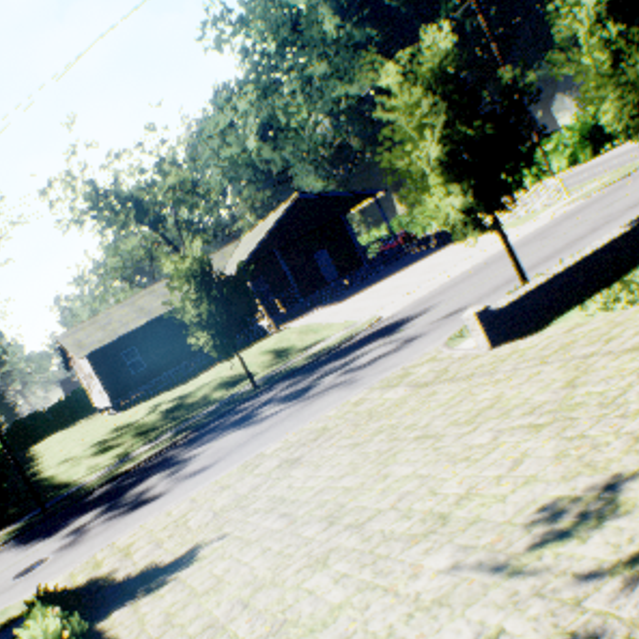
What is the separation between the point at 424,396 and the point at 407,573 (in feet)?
27.1

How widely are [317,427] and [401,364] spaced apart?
3.56 metres

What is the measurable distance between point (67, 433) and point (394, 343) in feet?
122

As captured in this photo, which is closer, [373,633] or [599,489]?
[373,633]

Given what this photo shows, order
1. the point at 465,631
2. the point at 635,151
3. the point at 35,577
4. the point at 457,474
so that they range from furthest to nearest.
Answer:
the point at 635,151 → the point at 35,577 → the point at 457,474 → the point at 465,631

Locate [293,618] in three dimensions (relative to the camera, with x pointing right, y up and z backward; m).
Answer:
(-0.24, -2.83, -6.22)

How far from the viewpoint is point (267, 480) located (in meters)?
13.9

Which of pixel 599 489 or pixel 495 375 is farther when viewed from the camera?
pixel 495 375

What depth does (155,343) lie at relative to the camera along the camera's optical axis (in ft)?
143

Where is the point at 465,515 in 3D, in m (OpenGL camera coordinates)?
(1.37, -1.90, -6.71)

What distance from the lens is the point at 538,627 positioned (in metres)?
4.27

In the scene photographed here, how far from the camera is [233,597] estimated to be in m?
7.73

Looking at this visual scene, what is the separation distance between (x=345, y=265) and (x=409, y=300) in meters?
19.4

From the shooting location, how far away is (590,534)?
515 cm

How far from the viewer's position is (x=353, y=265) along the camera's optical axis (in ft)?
164

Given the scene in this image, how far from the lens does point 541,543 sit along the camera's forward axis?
17.7ft

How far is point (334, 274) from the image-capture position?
49462 mm

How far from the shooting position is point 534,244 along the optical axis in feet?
93.3

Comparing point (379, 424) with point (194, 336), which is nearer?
point (379, 424)

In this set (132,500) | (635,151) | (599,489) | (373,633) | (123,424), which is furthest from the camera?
(635,151)

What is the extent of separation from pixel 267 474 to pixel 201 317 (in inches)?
496

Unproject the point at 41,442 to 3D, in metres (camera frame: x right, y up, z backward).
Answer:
(-23.80, -10.48, -55.34)

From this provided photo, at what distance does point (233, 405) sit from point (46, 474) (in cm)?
1181
